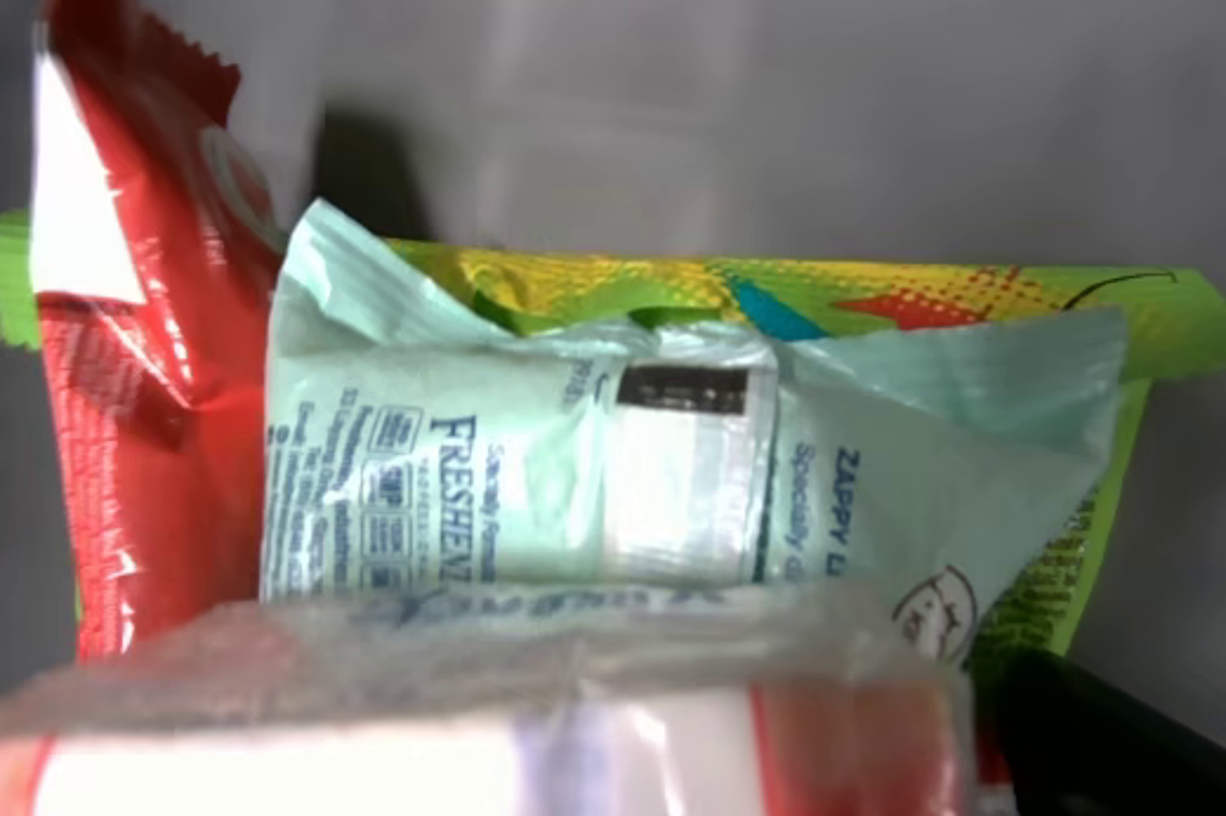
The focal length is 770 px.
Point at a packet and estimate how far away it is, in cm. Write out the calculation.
Location: (152, 232)
Edges: (38, 328), (262, 328)
Size in pixels = 262 − 38 = 224 px
Physical size ≈ 2.3 cm
Depth = focal length × physical size ÷ size in pixels = 770 × 2.3 ÷ 224 = 7.9 cm
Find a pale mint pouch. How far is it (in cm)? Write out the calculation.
Location: (567, 456)
Edges: (268, 396), (1074, 506)
Size in pixels = √((1074 − 268)² + (506 − 396)²) = 813 px
Physical size ≈ 8.5 cm
Depth = focal length × physical size ÷ size in pixels = 770 × 8.5 ÷ 813 = 8.1 cm
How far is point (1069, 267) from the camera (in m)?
0.090
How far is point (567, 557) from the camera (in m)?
0.073
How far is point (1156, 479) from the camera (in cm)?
9.3
